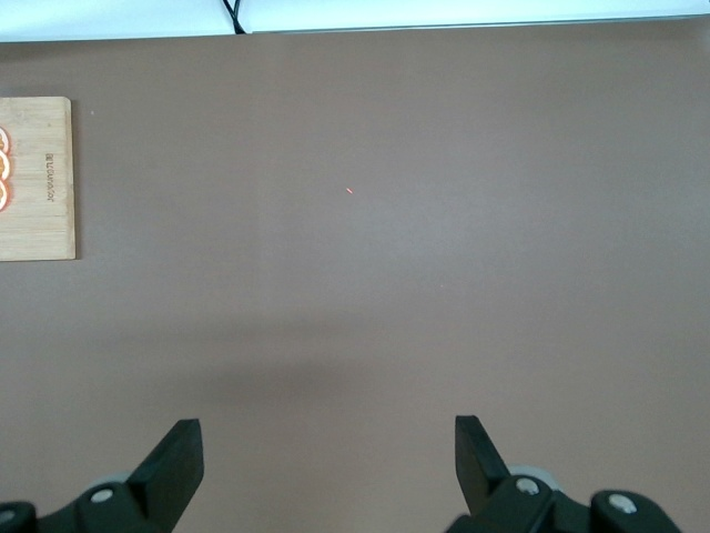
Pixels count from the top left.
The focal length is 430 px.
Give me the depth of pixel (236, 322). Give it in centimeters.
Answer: 63.8 cm.
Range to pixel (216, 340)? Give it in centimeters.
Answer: 63.8 cm.
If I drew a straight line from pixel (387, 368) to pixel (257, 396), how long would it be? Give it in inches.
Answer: 7.8 in.
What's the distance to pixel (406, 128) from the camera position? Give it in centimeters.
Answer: 63.7 cm.
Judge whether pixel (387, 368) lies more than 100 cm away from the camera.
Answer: Nope.
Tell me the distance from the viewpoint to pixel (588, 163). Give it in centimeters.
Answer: 63.5 cm.
